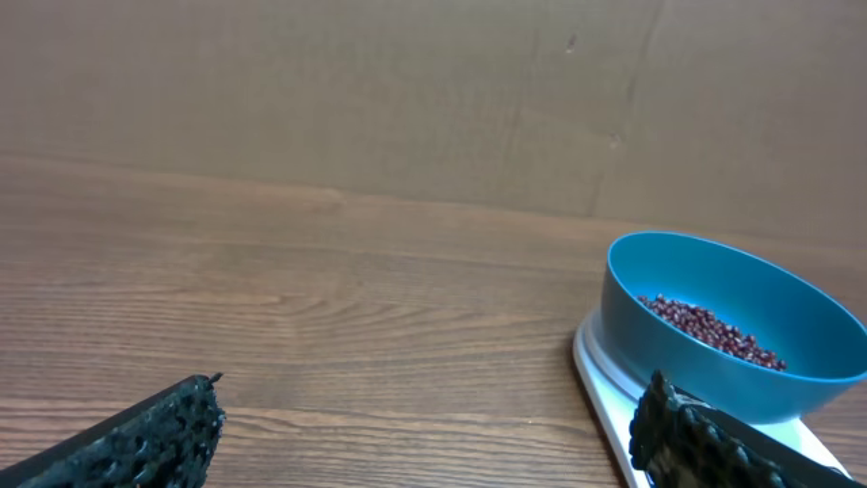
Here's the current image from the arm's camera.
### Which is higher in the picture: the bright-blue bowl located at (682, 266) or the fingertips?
the bright-blue bowl located at (682, 266)

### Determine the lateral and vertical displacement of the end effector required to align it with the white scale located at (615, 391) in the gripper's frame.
right 5.1 in, down 6.2 in

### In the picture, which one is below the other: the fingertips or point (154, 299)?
the fingertips

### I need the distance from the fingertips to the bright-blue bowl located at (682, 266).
14.4 in

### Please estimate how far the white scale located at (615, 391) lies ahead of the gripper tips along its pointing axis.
6.5 in

